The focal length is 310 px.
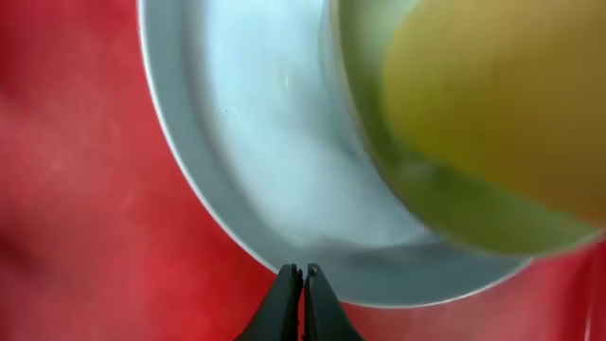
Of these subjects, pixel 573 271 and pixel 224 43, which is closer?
pixel 224 43

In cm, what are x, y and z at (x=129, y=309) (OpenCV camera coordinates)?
(-6.3, 5.0, 11.0)

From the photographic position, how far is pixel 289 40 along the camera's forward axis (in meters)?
0.106

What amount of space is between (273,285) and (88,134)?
78mm

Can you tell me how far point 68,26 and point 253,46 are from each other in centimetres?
5.7

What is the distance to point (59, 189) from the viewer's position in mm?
99

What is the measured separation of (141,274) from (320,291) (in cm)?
7.2

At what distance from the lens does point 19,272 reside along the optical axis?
0.326 feet

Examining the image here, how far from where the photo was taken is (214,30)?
10.1cm

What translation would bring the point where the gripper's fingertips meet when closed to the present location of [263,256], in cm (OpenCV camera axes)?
(-1.4, -0.3, 1.8)

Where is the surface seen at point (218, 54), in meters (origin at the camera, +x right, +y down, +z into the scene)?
(-0.029, -0.039, 0.103)

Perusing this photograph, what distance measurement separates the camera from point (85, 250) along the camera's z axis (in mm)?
104

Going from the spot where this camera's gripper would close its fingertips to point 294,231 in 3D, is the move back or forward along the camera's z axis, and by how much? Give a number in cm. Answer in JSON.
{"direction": "forward", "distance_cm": 2.2}

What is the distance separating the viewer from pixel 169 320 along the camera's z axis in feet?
0.374

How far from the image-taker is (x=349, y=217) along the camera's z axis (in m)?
0.120

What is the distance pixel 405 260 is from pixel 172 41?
0.394 ft

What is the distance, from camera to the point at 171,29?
98 millimetres

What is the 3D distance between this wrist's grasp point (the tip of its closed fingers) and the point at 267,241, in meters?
0.024

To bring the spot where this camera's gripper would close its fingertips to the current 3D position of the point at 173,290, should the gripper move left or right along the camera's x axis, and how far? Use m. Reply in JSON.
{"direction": "left", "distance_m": 0.047}

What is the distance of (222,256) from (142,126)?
0.178 ft

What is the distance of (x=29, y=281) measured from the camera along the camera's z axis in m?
0.101

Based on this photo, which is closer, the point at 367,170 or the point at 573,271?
the point at 367,170

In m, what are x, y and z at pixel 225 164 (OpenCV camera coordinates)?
(-0.027, -0.002, 0.109)

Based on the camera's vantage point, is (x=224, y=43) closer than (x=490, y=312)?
Yes

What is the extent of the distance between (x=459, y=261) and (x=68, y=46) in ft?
0.543
